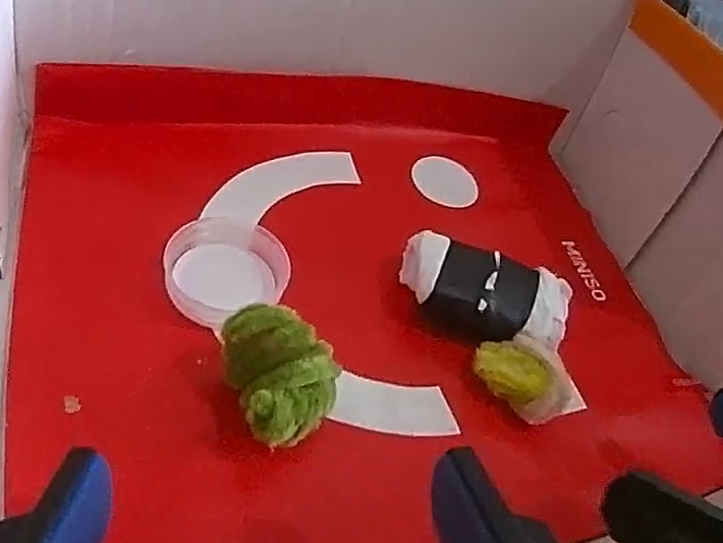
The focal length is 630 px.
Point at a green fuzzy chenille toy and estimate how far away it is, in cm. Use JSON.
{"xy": [282, 371], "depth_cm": 16.3}
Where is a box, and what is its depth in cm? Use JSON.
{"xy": [678, 154], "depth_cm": 23.0}
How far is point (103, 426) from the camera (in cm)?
16.8
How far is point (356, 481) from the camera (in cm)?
17.1
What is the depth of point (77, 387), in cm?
17.4
